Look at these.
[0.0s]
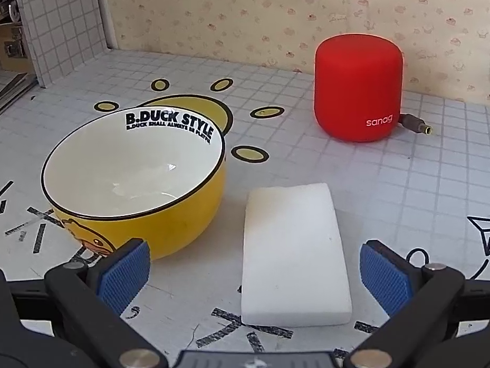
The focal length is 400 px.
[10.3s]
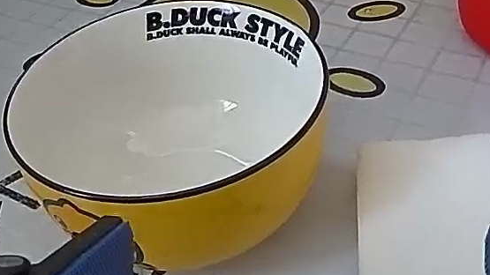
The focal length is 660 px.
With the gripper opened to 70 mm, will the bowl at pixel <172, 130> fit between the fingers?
No

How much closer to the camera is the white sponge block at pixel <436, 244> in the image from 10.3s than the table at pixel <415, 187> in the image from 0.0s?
70 mm

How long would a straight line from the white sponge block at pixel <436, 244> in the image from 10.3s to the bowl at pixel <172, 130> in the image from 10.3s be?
116 mm

